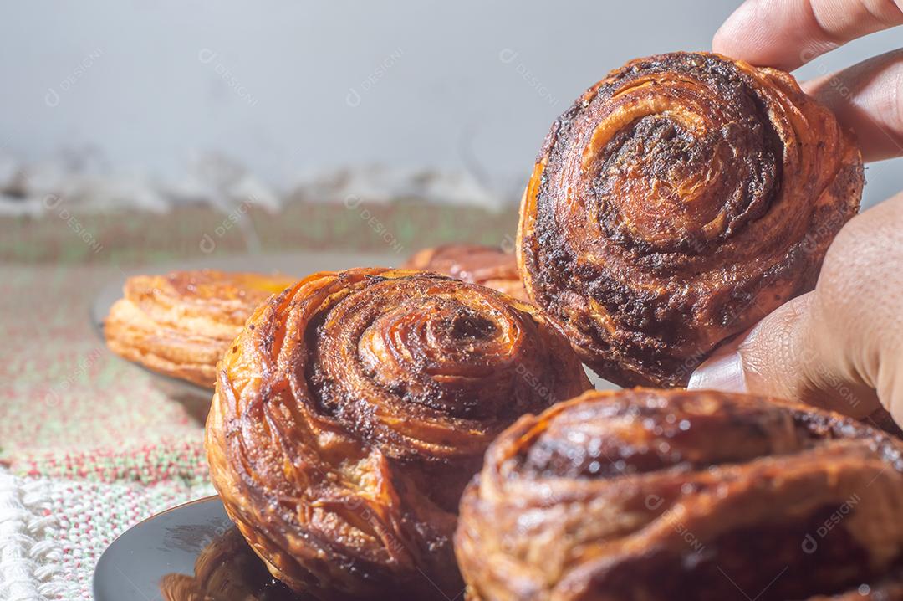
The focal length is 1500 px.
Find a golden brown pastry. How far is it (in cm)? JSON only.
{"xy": [683, 210], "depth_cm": 33.3}
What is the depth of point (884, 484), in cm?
24.1
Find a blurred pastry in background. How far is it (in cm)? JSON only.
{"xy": [185, 318], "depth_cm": 47.6}
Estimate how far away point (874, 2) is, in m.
0.361
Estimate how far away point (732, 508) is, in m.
0.233
